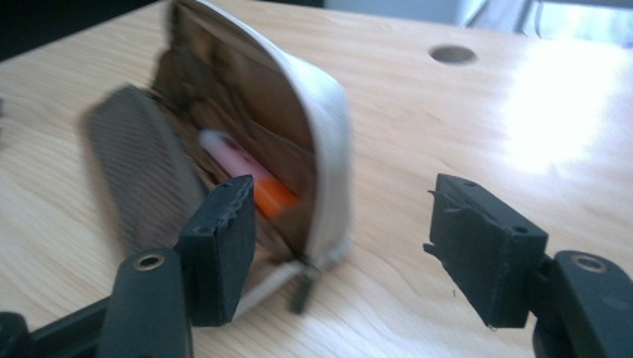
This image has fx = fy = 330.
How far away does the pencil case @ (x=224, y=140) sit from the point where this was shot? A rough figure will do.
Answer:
Around 0.25m.
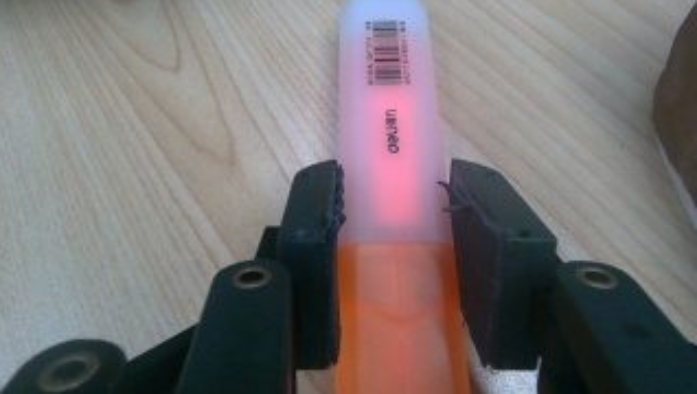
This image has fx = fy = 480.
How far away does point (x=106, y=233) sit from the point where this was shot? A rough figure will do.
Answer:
Around 0.12m.
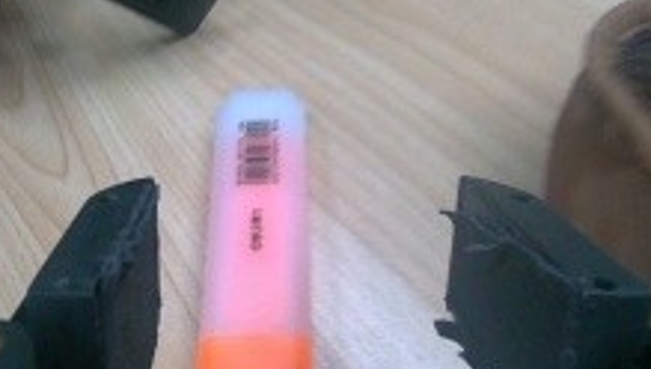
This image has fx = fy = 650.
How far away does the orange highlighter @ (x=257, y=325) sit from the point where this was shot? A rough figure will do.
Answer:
Around 0.14m.
